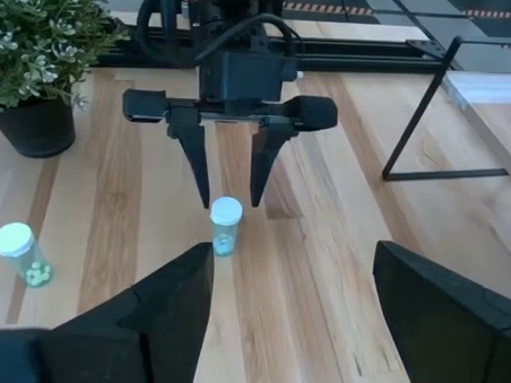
### Should the jaws be shifted right to match up with the white cap at pixel (11, 240)? Return JSON.
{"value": false}

